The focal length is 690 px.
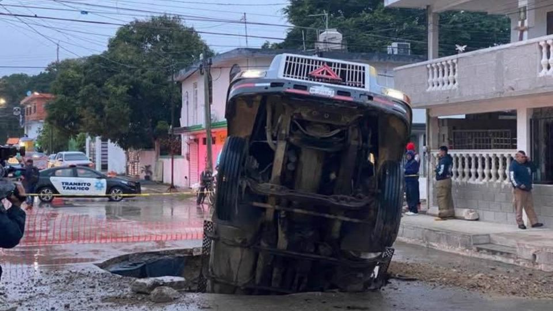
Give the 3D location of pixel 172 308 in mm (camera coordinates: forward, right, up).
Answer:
(7637, -1145, -1690)

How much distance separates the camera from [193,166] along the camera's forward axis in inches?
1342

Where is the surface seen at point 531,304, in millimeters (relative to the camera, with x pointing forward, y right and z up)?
(7961, 2932, -1709)

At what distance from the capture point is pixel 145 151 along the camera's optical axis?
4078 centimetres

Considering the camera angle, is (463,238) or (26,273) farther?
(463,238)

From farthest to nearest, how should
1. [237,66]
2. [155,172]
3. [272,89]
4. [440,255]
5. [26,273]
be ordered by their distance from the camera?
[155,172]
[237,66]
[440,255]
[26,273]
[272,89]

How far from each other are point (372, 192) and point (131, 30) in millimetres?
37082

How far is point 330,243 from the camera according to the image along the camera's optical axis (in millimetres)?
7910

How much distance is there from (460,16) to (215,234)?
111ft

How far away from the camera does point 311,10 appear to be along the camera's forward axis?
135 ft

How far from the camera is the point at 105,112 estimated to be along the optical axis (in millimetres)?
35625

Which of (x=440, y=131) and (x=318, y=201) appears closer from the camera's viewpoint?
(x=318, y=201)

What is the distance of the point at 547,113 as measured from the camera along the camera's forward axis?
14.0 meters

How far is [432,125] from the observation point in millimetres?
17281

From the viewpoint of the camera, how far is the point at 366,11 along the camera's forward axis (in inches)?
1640

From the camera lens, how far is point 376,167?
7.52m

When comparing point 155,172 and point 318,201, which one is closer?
point 318,201

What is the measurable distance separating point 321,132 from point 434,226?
25.3 feet

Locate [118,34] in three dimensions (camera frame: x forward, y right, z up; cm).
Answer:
(4241, -963, 738)

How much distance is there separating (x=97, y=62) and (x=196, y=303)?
1237 inches

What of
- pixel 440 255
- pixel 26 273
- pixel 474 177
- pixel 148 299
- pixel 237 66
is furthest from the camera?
pixel 237 66

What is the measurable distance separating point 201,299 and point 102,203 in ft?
57.9

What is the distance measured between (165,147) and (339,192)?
109 feet
